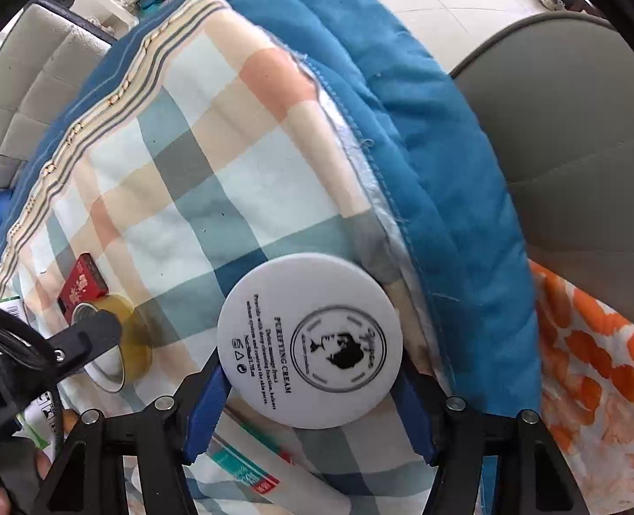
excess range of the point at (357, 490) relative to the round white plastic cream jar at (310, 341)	7 cm
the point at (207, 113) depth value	13 cm
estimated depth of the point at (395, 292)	12 cm
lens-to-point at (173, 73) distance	13 cm
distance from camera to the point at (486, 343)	11 cm
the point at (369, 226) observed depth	11 cm
